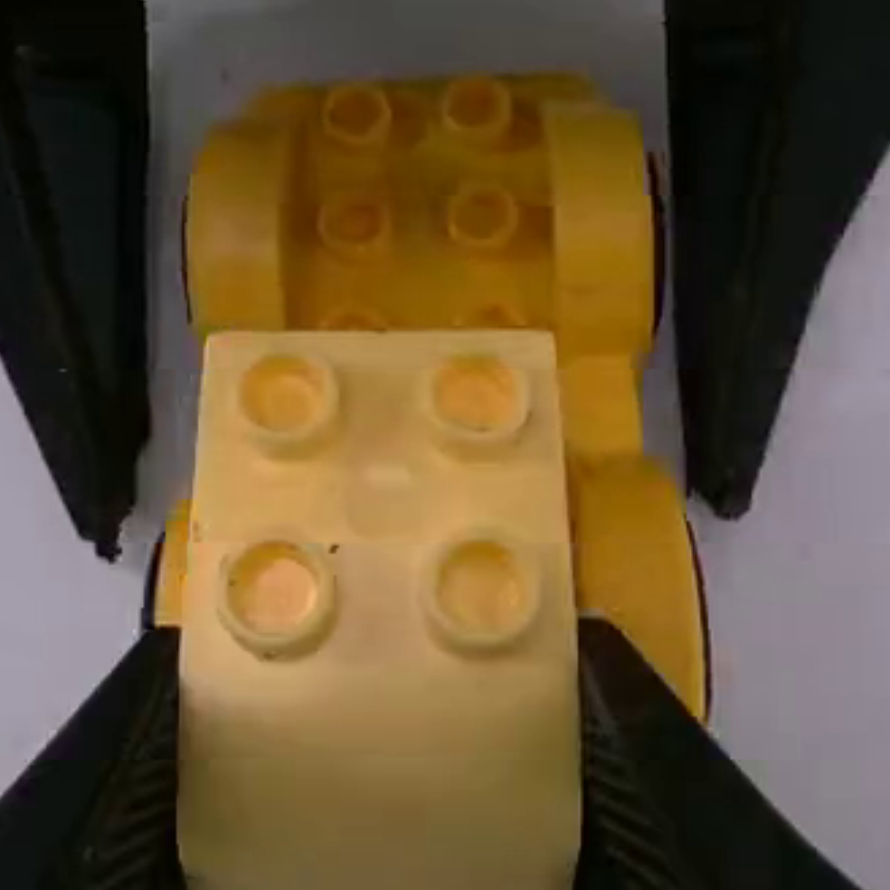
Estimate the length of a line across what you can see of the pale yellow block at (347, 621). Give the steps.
Physical size ≈ 3.2 cm
Opposite edges: (183, 621), (573, 621)
Size in the image = 573 − 183 = 390 px
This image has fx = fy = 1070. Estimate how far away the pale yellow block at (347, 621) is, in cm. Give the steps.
Distance = focal length × physical size / size in the image = 1070 × 3.2 / 390 = 8.8 cm
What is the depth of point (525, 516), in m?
0.09
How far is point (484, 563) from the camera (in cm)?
8.8
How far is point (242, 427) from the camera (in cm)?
9.3
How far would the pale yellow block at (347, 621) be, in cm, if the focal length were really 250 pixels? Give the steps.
Distance = focal length × physical size / size in the image = 250 × 3.2 / 390 = 2.1 cm
